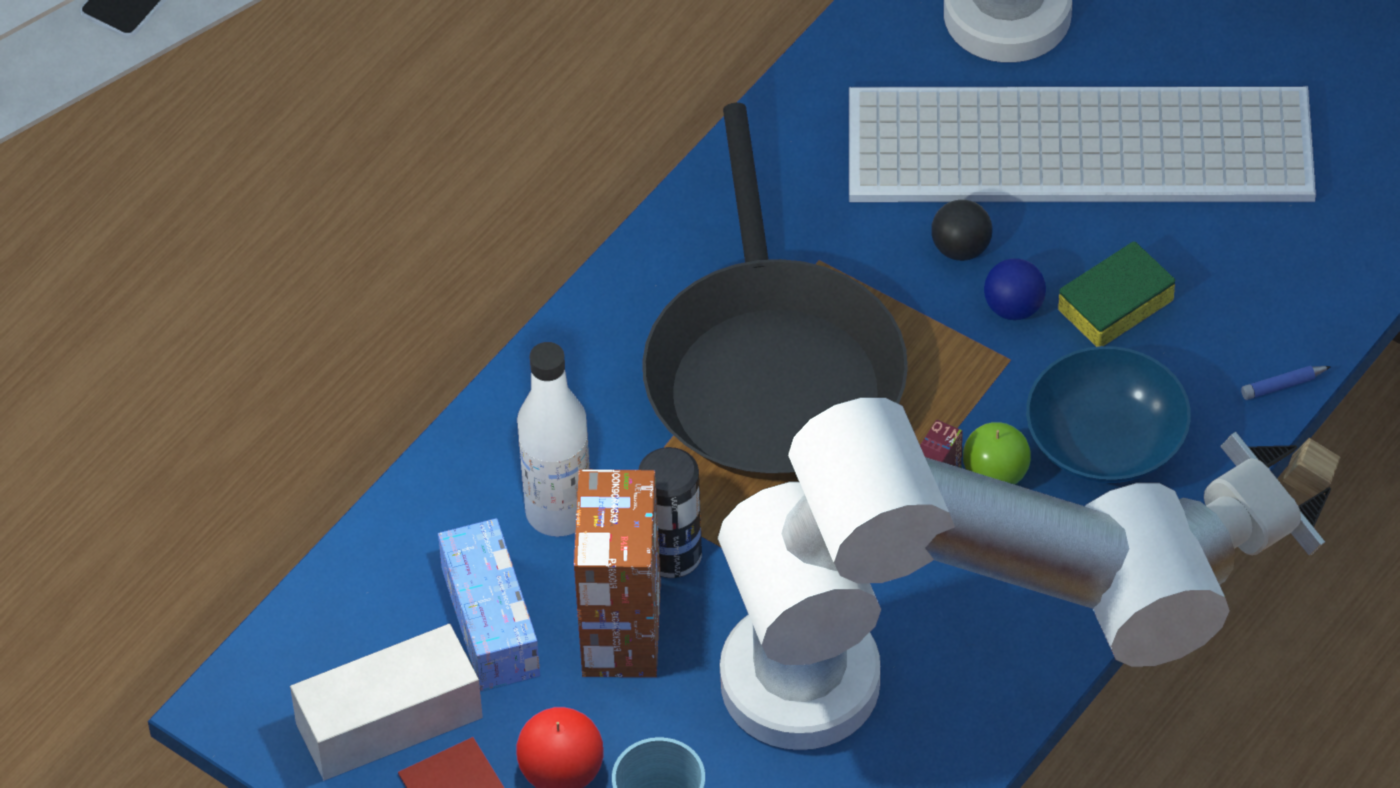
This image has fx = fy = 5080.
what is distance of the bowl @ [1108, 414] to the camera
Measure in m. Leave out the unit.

4.60

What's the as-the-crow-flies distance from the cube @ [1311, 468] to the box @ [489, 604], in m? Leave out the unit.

0.72

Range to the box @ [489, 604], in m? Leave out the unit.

4.43

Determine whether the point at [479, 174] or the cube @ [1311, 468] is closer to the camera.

cube @ [1311, 468]

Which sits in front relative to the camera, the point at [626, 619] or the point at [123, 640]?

point at [626, 619]

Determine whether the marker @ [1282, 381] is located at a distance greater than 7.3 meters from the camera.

No

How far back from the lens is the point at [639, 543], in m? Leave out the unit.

4.33

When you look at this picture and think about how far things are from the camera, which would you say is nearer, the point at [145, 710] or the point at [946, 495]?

point at [946, 495]

